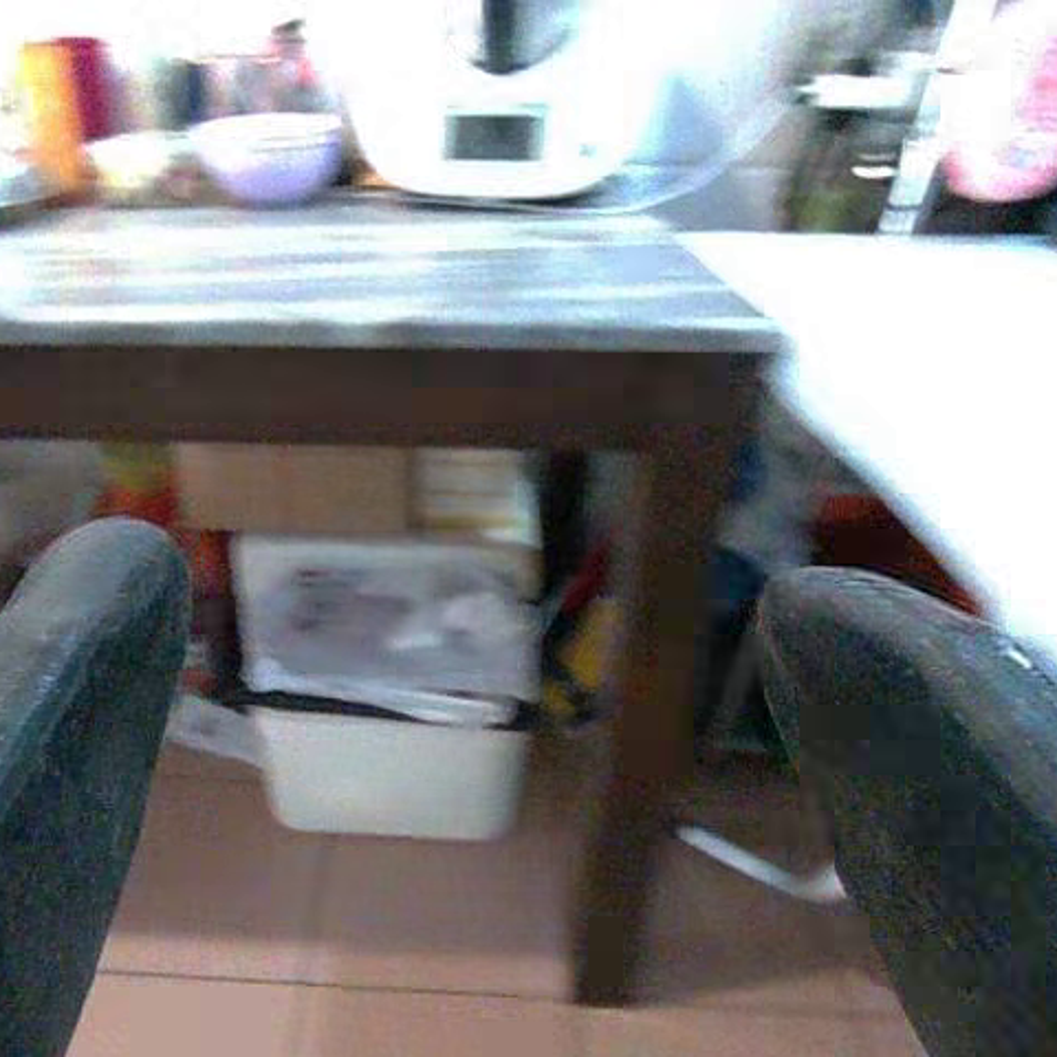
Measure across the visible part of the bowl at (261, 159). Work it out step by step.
Physical size ≈ 13.5 cm
Opposite edges: (203, 164), (339, 154)
Apparent size = √((339 - 203)² + (164 - 154)²) = 136 px
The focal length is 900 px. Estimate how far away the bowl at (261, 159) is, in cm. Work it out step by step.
Distance from the camera = focal length × physical size / apparent size = 900 × 13.5 / 136 = 89.3 cm
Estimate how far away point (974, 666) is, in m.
0.072
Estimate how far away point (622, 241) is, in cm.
75.9
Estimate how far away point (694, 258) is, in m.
0.698
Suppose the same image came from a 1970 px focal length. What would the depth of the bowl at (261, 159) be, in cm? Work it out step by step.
Distance from the camera = focal length × physical size / apparent size = 1970 × 13.5 / 136 = 195.6 cm
